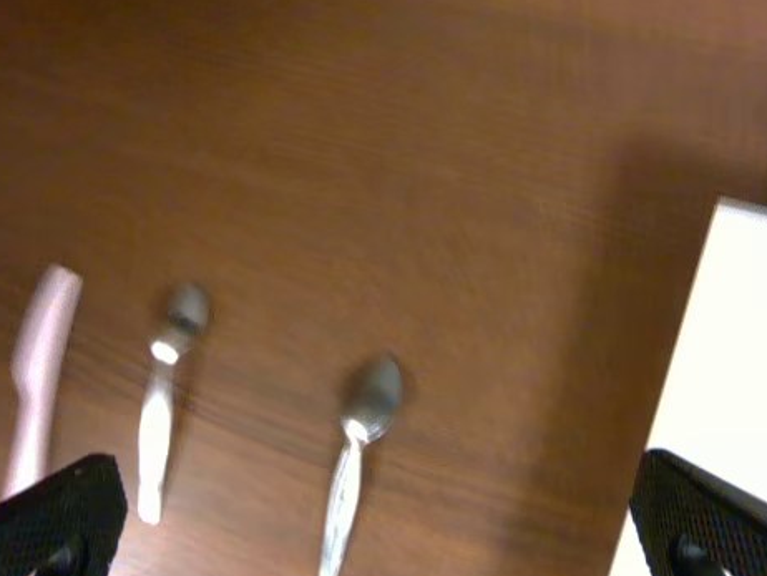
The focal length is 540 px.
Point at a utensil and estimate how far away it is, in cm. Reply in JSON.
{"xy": [190, 307], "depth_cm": 30.9}
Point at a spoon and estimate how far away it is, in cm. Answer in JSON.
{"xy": [367, 419], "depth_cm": 28.9}
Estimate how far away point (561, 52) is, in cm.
28.1
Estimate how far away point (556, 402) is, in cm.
27.2
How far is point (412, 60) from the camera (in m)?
0.30
